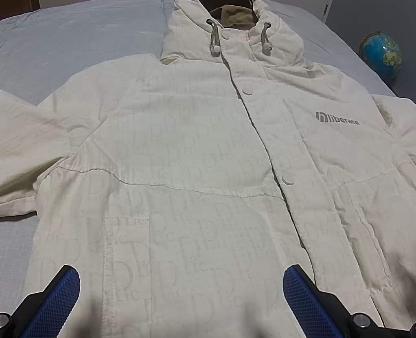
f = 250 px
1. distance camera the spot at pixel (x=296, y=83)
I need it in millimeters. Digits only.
377
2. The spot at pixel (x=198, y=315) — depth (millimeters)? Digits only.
145
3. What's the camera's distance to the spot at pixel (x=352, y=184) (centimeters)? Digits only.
26.6
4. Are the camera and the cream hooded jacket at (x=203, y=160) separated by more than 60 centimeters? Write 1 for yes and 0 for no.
0
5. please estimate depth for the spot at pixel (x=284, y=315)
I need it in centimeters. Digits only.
15.6
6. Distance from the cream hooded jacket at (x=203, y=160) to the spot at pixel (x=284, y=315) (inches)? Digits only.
6.5
